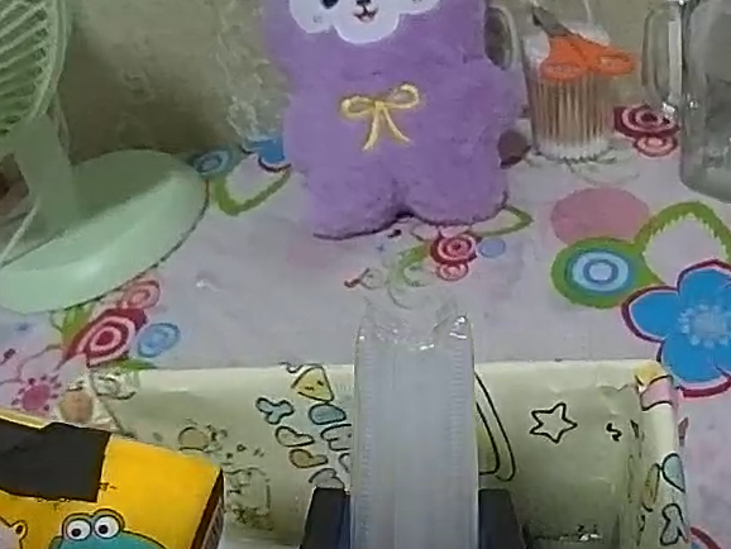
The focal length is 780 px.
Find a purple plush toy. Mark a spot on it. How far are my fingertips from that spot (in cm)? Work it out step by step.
Where the fingertips would meet: at (414, 532), depth ≈ 12.9 cm
Purple plush toy: at (374, 1), depth ≈ 40.6 cm
Ahead = object depth − fingertip depth = 40.6 − 12.9 = 27.7 cm
Right of the fingertips ≈ -1.9 cm
Down from the fingertips ≈ -21.1 cm
Straight-line distance = √(ahead² + right² + down²) = √(27.7² + (-1.9)² + (-21.1)²) = 34.9 cm
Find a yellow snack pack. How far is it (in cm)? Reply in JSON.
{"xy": [66, 533], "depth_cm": 12.2}
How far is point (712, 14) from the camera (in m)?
0.360
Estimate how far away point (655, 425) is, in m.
0.197
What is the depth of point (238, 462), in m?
0.257
